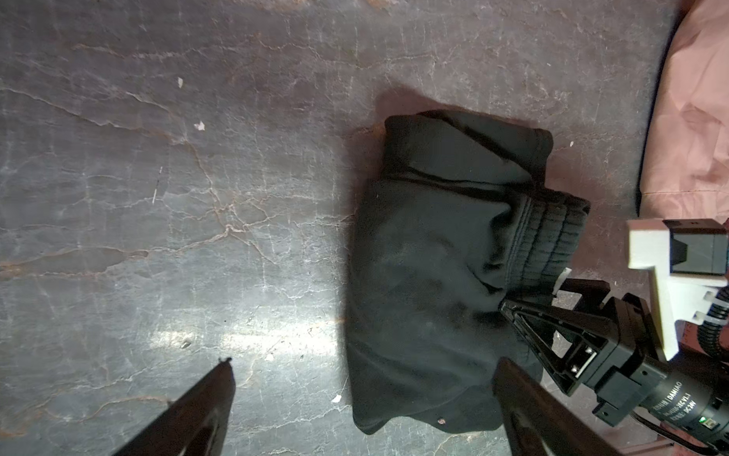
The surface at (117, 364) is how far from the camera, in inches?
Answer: Around 7.5 in.
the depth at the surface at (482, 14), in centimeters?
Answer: Around 26.8 cm.
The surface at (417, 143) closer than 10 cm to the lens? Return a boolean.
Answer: False
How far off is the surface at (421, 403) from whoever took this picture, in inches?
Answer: Around 9.0 in.
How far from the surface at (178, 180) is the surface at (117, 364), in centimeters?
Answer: Around 13.1 cm.
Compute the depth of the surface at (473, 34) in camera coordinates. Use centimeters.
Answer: Around 26.7 cm.
